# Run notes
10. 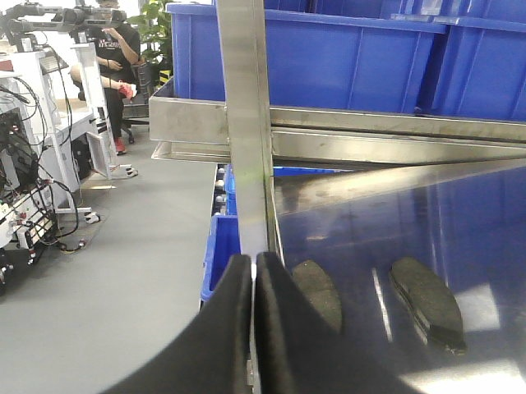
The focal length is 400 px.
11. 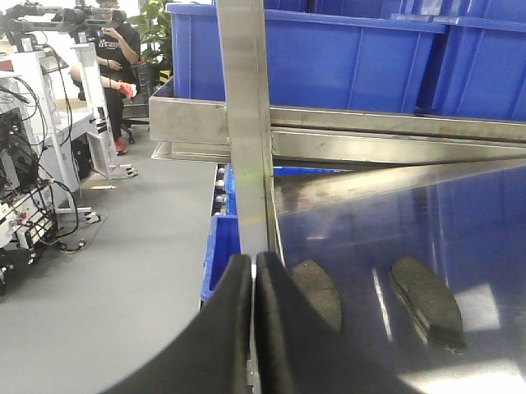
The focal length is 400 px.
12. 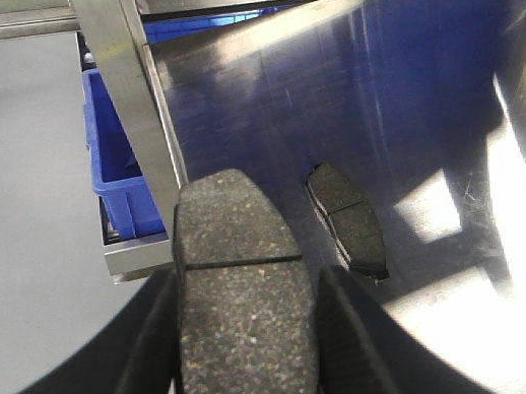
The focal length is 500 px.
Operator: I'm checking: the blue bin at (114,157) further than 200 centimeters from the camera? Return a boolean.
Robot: false
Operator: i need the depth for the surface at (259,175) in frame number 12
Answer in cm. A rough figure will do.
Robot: 43
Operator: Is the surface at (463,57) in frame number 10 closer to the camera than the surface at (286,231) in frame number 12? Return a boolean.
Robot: false
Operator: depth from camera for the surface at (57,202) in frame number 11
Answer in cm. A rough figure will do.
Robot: 207
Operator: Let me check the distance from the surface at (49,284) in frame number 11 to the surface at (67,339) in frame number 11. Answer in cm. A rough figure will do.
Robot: 39
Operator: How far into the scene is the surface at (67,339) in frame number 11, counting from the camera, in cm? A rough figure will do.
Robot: 138
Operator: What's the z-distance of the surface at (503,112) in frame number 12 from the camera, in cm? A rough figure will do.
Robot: 44
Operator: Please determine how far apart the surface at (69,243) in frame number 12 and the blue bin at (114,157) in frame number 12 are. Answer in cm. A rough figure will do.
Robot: 48
